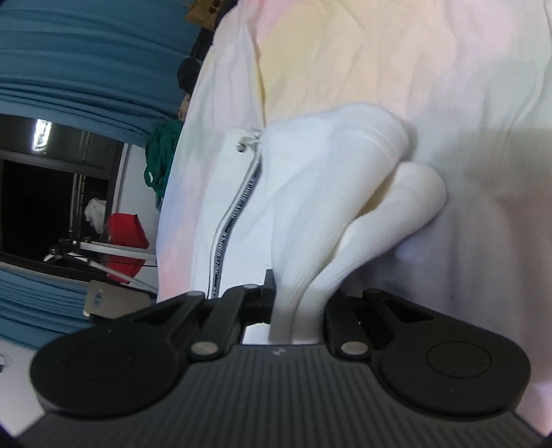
### How far does the camera sit from the pastel bed cover at pixel 362,55 in cm? Number only.
16.0

### please estimate depth for the spot at pixel 177,124
Use cm. Number only.
123.6

### What's the distance from my viewpoint to the spot at pixel 293,77 in cm? Number only.
22.9

### The pastel bed cover at pixel 362,55 and the spot at pixel 102,109: distance in cm? Number only.
160.2

### Which is nearer to the camera, would you say: the spot at pixel 107,94 or the spot at pixel 328,56?
spot at pixel 328,56

### which is deeper the spot at pixel 373,175 or the spot at pixel 392,102
spot at pixel 392,102

### Distance of the spot at pixel 107,94 relative to the spot at pixel 177,124 in cm? Number only.
55.6

### i need the depth for the spot at pixel 102,109
Use cm. Number only.
115.7

